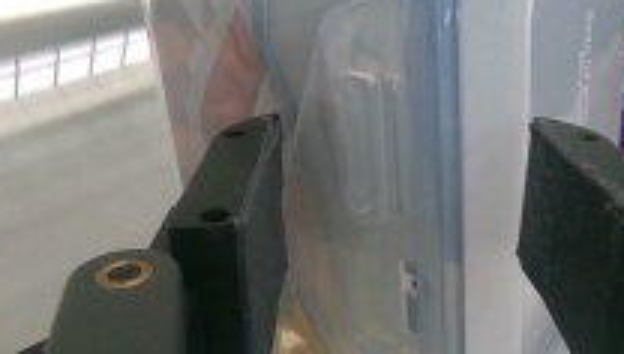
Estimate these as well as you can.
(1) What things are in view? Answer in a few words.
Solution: Black gripper fingers, clear plastic items, pale surface
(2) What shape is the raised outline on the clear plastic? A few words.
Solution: Tall rounded rectangle
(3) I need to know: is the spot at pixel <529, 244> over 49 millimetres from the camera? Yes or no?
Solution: yes
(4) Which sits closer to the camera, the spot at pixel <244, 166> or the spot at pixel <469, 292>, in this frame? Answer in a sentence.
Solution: Of the spot at pixel <244, 166> and the spot at pixel <469, 292>, the one in front from the camera's view is the spot at pixel <244, 166>.
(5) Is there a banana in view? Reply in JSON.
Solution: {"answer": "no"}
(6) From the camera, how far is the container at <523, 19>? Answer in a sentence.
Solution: The distance from the camera to the container at <523, 19> is 128 millimetres.
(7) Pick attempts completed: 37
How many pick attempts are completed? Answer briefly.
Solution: 37 pick attempts
